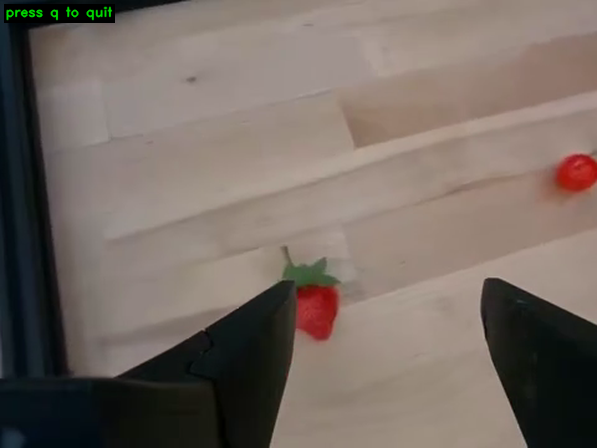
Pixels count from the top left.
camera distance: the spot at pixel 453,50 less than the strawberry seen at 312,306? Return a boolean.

false

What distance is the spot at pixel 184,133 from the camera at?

26.3 cm

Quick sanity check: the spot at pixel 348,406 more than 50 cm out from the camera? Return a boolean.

false

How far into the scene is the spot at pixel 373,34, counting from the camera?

28.6 cm

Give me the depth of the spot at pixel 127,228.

24.5 cm

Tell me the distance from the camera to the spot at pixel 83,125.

26.5 cm

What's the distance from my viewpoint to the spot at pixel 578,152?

25.9 cm

